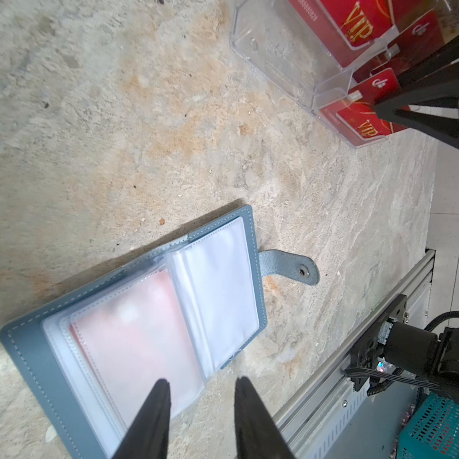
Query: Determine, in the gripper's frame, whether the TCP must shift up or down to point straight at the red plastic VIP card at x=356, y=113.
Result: up
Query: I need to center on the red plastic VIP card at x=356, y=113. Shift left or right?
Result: right
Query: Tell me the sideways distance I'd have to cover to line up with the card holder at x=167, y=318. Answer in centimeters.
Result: left by 1.8
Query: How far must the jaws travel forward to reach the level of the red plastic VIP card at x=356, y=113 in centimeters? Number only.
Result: 19.2
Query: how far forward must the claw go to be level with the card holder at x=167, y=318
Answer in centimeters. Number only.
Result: 5.2
